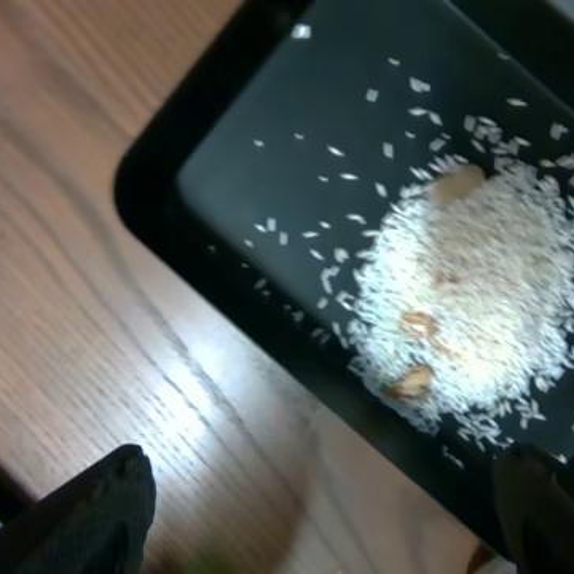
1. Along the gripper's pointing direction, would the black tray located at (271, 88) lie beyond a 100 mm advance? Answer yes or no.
yes
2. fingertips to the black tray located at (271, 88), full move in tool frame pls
left by 24 mm; up by 48 mm; forward by 203 mm
